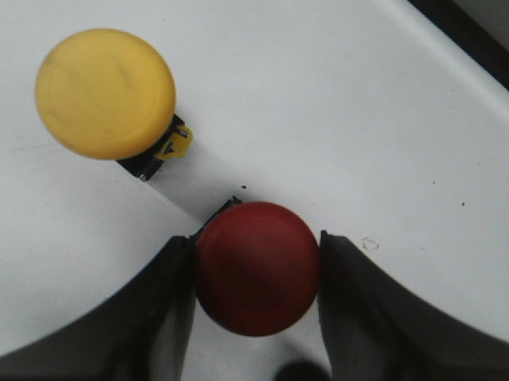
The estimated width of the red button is 3.6 cm.
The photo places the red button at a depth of 11.1 cm.
